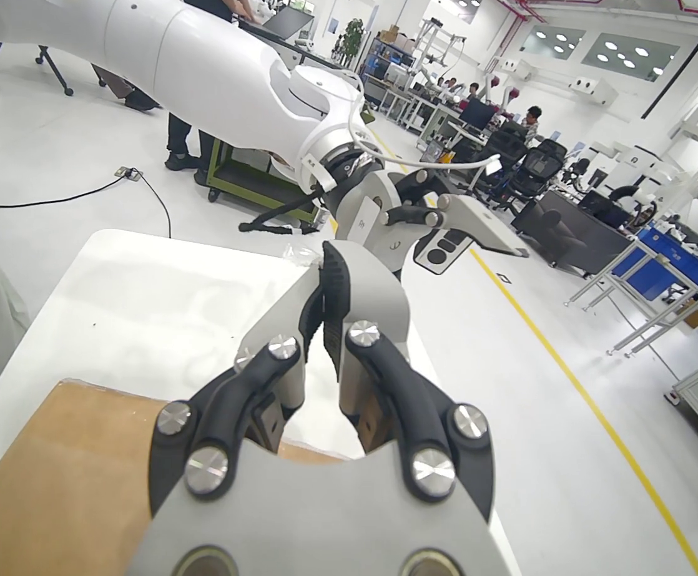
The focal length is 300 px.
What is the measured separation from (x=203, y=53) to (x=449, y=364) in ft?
5.026

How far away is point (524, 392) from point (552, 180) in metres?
3.138

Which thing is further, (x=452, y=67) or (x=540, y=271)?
(x=452, y=67)

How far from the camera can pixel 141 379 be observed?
0.340 meters

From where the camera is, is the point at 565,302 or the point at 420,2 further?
the point at 420,2

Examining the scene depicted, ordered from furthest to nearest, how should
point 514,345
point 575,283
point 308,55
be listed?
point 575,283, point 514,345, point 308,55

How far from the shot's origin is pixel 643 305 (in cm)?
245.6

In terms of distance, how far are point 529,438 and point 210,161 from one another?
200.6 cm

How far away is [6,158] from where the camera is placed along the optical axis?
1161mm

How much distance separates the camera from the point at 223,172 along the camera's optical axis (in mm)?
1540

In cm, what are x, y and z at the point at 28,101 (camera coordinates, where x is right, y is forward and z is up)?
(-196.2, 149.6, 113.6)

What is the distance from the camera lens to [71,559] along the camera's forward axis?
12.3cm

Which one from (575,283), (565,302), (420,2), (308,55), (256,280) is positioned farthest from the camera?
(420,2)

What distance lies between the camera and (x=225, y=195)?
1.671 meters

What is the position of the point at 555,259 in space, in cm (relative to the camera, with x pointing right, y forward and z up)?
(216.1, 320.0, 29.4)

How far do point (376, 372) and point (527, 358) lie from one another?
6.862 ft

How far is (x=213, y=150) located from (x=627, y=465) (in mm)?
2652

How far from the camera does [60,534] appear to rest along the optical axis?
0.416ft

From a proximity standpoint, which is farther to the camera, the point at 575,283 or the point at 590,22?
the point at 590,22

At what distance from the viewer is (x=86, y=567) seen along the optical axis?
123 mm

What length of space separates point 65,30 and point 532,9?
7562mm

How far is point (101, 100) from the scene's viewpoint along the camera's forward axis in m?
1.835

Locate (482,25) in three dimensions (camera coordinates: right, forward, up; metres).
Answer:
(2.447, 5.050, 4.755)
